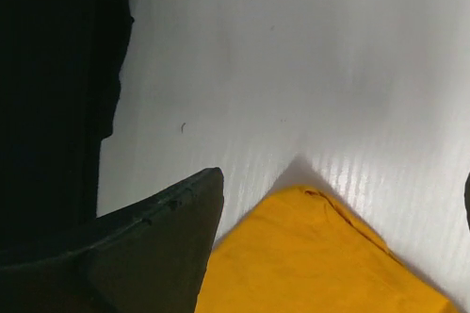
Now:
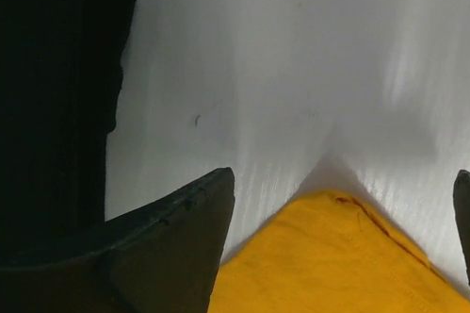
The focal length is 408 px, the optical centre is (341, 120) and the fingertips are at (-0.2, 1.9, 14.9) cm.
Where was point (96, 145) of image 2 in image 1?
[94, 149]
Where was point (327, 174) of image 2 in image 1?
[296, 172]
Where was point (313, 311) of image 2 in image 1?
[286, 298]
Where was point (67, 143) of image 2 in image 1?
[72, 146]
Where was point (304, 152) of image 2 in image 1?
[277, 153]
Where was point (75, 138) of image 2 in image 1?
[79, 141]
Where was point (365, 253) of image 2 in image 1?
[332, 242]
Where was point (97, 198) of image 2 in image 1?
[92, 198]
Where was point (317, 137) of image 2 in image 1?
[289, 140]
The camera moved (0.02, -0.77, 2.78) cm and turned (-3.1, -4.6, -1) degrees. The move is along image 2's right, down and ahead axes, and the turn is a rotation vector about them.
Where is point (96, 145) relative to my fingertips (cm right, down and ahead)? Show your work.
In image 1: (94, 149)
Lens distortion: small
With the camera's turn undone = (94, 149) rotated by (3.1, 4.6, 1) degrees = (137, 122)
Shift in x = 137 - 96 = 41 px
Pixels from centre = 137 - 341 = -204 px
Depth = (focal length * move right - pixels from centre * move ahead) / shift = (408 * 0.02 - (-204) * 2.78) / 41 = (8.16 - (-567.12)) / 41 = 575.28 / 41 = 14.0 cm
Right of the camera = (x - centre x) * depth / focal length = (96 - 341) * 14.0 / 408 = -8.4 cm
Down from the camera = (y - centre y) * depth / focal length = (145 - 120) * 14.0 / 408 = 0.9 cm
From the fingertips = (right, down, depth) - fingertips = (-8.4, 0.9, 14.0) - (-0.2, 1.9, 14.9) = (-8.2, -1.0, -0.9) cm
Between the fingers? no
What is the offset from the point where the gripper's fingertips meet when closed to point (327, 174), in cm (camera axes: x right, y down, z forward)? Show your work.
In image 1: (296, 172)
Lens distortion: small
With the camera's turn undone = (296, 172) rotated by (3.1, 4.6, 1) degrees = (328, 149)
Shift in y = 149 - 174 = -25 px
Pixels from centre = 149 - 120 = 29 px
Depth = (focal length * move down - pixels from centre * move ahead) / shift = (408 * (-0.77) - 29 * 2.78) / (-25) = (-314.16 - 80.62) / (-25) = -394.78 / (-25) = 15.8 cm
Right of the camera = (x - centre x) * depth / focal length = (327 - 341) * 15.8 / 408 = -0.5 cm
Down from the camera = (y - centre y) * depth / focal length = (174 - 120) * 15.8 / 408 = 2.1 cm
From the fingertips = (right, down, depth) - fingertips = (-0.5, 2.1, 15.8) - (-0.2, 1.9, 14.9) = (-0.3, 0.2, 0.9) cm
Between the fingers? yes
